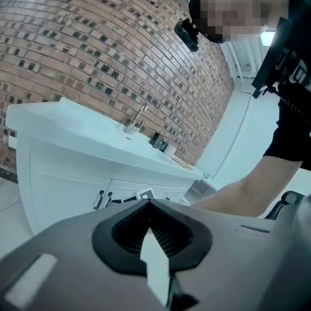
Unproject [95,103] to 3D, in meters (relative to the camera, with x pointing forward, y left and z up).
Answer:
(0.542, 0.399, 0.349)

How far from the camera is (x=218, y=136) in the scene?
1.509 meters

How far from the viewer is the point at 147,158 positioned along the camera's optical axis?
337 mm

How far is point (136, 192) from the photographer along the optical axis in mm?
445

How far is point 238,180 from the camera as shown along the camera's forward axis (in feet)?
3.802

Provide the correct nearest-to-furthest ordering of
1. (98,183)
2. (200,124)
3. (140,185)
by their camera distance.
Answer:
(98,183), (140,185), (200,124)

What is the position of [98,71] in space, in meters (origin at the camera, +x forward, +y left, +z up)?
(0.454, 0.354, 0.537)

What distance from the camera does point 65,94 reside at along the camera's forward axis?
41.3cm

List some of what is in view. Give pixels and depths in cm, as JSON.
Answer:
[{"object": "cabinet", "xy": [64, 183], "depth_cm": 25.2}]

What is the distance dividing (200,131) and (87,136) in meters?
1.397

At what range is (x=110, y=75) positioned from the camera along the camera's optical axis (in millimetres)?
505

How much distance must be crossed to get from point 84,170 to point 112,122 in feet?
1.575

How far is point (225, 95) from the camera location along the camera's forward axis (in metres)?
1.307

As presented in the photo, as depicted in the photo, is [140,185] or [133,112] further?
[133,112]

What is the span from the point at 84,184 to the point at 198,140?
1.454m

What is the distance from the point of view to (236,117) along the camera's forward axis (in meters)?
1.332

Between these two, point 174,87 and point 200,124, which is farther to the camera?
point 200,124

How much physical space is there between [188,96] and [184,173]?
0.845 metres
